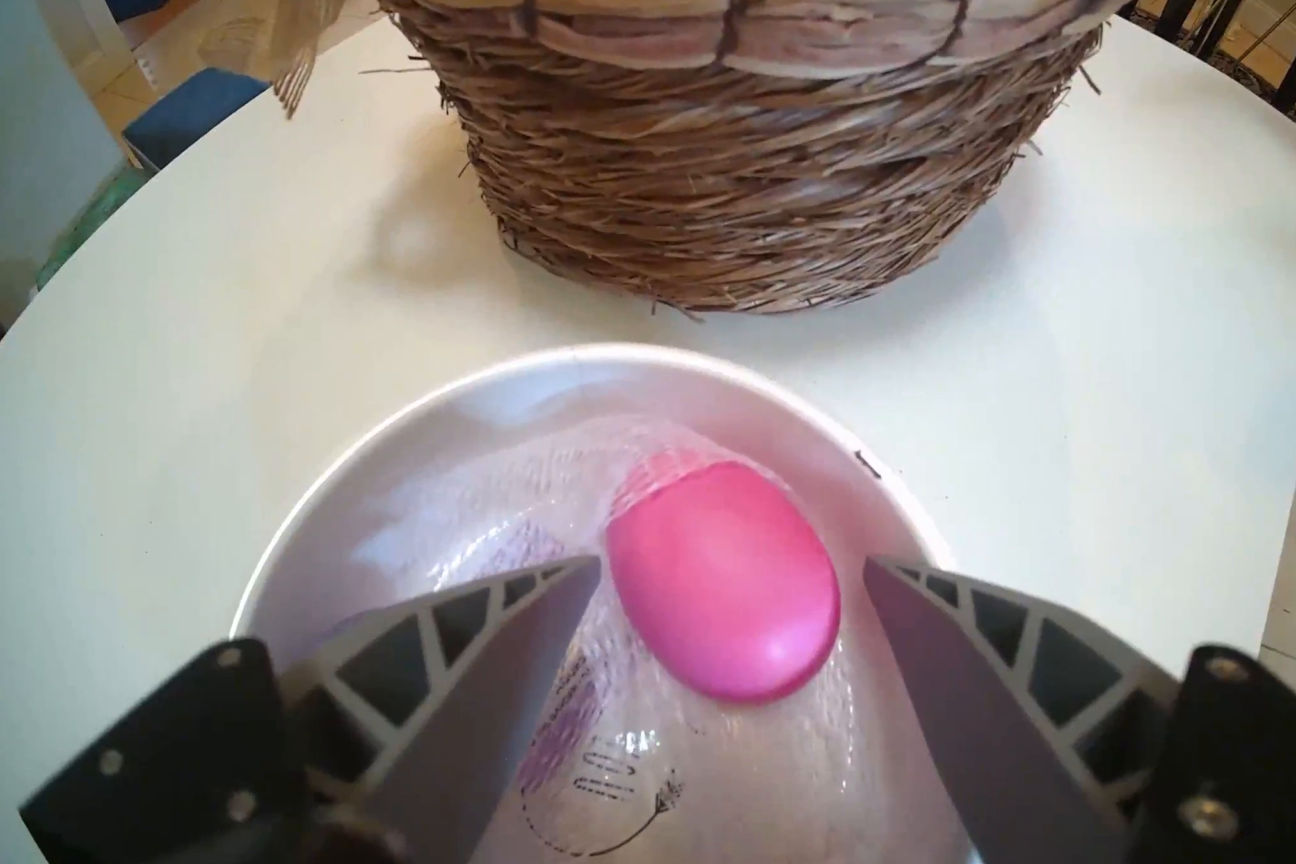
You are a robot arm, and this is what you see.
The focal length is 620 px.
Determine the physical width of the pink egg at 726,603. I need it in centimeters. 4.3 centimeters
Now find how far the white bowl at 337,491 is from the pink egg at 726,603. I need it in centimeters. 8.3 centimeters
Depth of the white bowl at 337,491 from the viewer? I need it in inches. 4.8 inches
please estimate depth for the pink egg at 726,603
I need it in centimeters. 11.7 centimeters
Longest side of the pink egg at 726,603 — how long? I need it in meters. 0.062 meters
